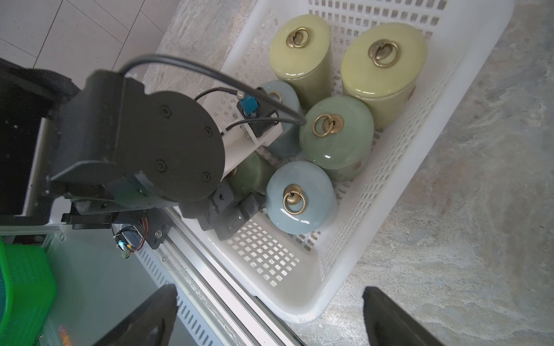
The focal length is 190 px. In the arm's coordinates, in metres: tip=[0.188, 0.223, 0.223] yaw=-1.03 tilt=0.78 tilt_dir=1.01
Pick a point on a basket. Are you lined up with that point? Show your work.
Basket: at (293, 270)
Where the gripper would land if it went straight down: (325, 252)
Offset right in the picture ≈ -0.042 m
Offset up in the picture ≈ -0.024 m
Picture right, in the arm's axes = (cos(yaw), sin(yaw)) = (cos(-1.03), sin(-1.03)) = (0.515, -0.857)
Picture up, in the arm's axes = (-sin(yaw), cos(yaw)) = (0.857, 0.515)
Move = offset right · picture right + offset up · picture up = -0.042 · (0.515, -0.857) + (-0.024) · (0.857, 0.515) = (-0.042, 0.024) m
New position = tip + move = (0.188, 0.223) + (-0.042, 0.024) = (0.146, 0.247) m
Distance to move = √((-0.042)² + 0.024²) = 0.048 m
Lined up (within 0.02 m)? 0.048 ≥ 0.02, so no
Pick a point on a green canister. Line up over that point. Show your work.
Green canister: at (385, 56)
Where the gripper would land if it went straight down: (325, 252)
Offset right in the picture ≈ 0.079 m
Offset up in the picture ≈ 0.188 m
Picture right, in the arm's axes = (cos(yaw), sin(yaw)) = (cos(-1.03), sin(-1.03)) = (0.515, -0.857)
Picture up, in the arm's axes = (-sin(yaw), cos(yaw)) = (0.857, 0.515)
Move = offset right · picture right + offset up · picture up = 0.079 · (0.515, -0.857) + 0.188 · (0.857, 0.515) = (0.202, 0.029) m
New position = tip + move = (0.188, 0.223) + (0.202, 0.029) = (0.390, 0.252) m
Distance to move = √(0.202² + 0.029²) = 0.204 m
Lined up before moving (within 0.02 m)? 0.204 ≥ 0.02, so no
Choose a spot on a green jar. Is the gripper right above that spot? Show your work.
Green jar: at (337, 131)
Where the gripper would land if it went straight down: (325, 252)
Offset right in the picture ≈ 0.029 m
Offset up in the picture ≈ 0.124 m
Picture right, in the arm's axes = (cos(yaw), sin(yaw)) = (cos(-1.03), sin(-1.03)) = (0.515, -0.857)
Picture up, in the arm's axes = (-sin(yaw), cos(yaw)) = (0.857, 0.515)
Move = offset right · picture right + offset up · picture up = 0.029 · (0.515, -0.857) + 0.124 · (0.857, 0.515) = (0.121, 0.039) m
New position = tip + move = (0.188, 0.223) + (0.121, 0.039) = (0.309, 0.262) m
Distance to move = √(0.121² + 0.039²) = 0.127 m
Lined up (within 0.02 m)? 0.127 ≥ 0.02, so no
